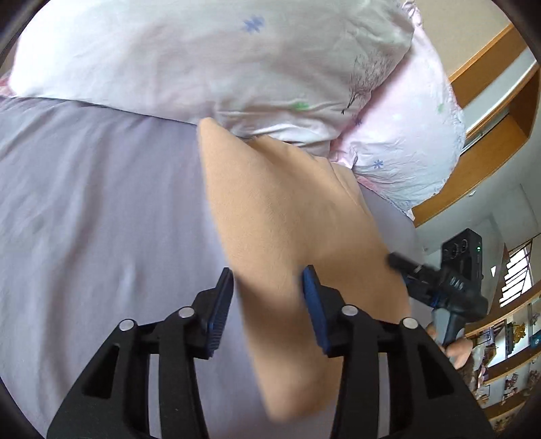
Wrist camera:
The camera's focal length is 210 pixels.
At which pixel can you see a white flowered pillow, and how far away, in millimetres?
(210, 57), 135 millimeters
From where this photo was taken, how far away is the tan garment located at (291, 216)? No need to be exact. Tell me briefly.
The tan garment located at (291, 216) sits about 151 millimeters away.
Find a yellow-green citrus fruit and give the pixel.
This photo doesn't show any yellow-green citrus fruit.
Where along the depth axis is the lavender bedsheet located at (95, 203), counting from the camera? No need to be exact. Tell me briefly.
Roughly 113 millimeters.
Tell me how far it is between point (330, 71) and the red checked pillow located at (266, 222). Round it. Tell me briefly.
I don't see a red checked pillow.
